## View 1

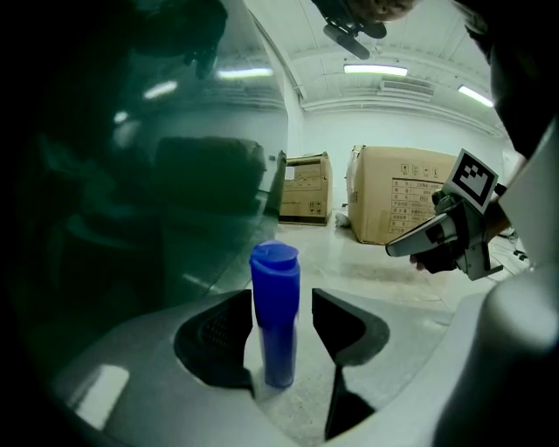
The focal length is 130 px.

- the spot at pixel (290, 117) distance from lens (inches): 73.4
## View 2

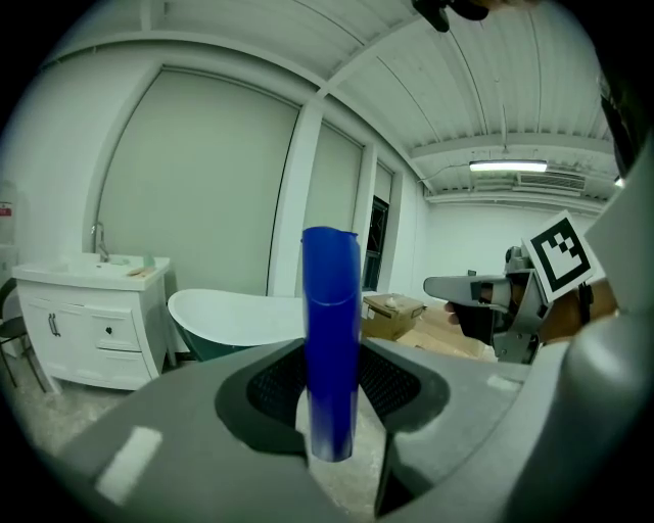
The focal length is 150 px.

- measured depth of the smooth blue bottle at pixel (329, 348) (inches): 3.4
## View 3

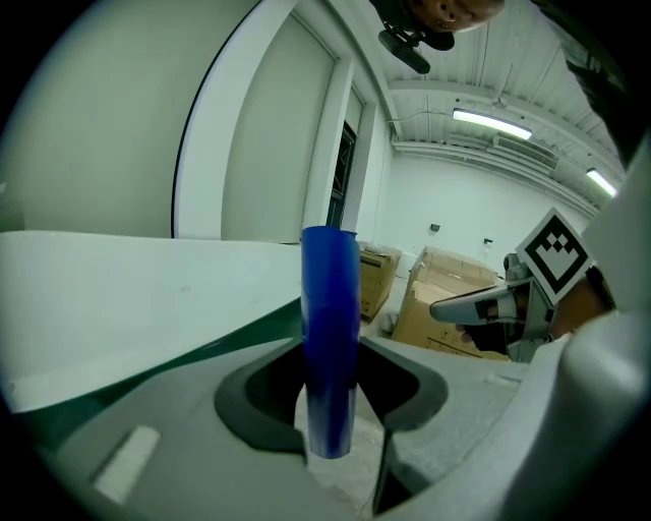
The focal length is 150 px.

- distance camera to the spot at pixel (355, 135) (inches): 66.3
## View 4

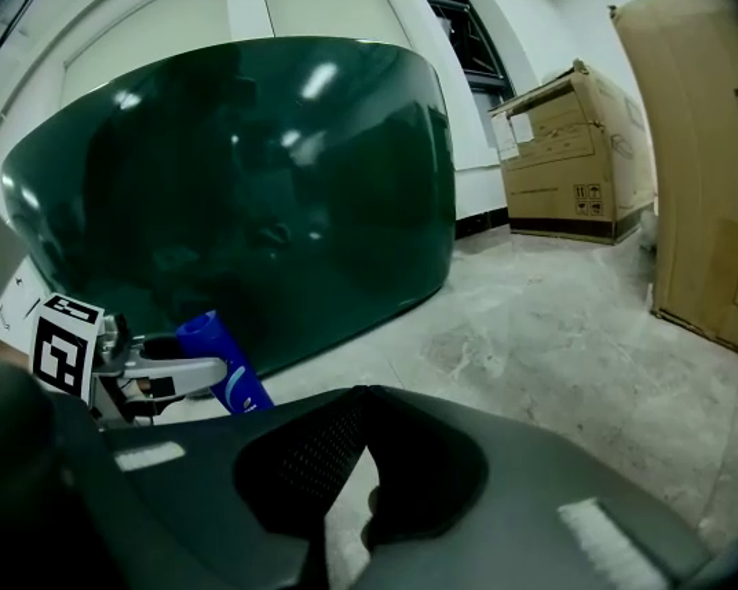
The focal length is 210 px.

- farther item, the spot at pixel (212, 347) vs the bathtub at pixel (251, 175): bathtub at pixel (251, 175)
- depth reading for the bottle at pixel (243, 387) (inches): 8.1
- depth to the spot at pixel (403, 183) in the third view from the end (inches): 88.2
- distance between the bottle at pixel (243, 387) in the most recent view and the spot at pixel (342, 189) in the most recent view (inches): 11.5
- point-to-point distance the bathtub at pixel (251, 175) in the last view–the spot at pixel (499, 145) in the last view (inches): 35.4
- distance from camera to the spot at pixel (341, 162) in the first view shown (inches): 107.8
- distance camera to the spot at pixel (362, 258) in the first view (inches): 16.5
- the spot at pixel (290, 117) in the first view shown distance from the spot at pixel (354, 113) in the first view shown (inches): 74.0
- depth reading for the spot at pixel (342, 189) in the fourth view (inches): 11.3
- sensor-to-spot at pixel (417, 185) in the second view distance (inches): 101.4
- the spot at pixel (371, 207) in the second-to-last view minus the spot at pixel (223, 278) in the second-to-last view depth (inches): 62.6
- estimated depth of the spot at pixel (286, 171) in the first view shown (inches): 38.4
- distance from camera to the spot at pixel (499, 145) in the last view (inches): 25.1
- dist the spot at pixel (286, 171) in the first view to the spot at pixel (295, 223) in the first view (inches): 16.1
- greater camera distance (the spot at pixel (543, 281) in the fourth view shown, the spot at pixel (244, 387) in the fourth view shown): spot at pixel (543, 281) in the fourth view shown
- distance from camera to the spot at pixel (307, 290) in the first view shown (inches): 11.4
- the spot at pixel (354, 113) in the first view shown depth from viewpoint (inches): 92.8
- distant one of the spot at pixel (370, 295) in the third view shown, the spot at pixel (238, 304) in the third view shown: spot at pixel (370, 295) in the third view shown
